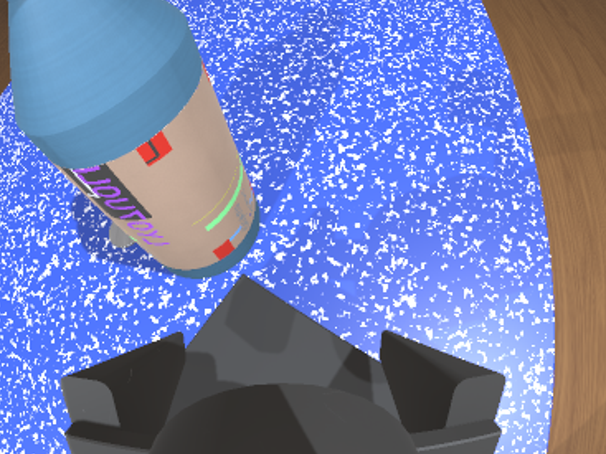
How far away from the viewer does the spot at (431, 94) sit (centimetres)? 24.0 cm
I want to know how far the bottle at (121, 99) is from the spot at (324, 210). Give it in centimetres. 13.7 cm
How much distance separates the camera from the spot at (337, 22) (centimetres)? 29.2 cm
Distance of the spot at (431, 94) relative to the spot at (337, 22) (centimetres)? 11.9 cm
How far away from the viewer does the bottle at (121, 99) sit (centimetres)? 8.6 cm
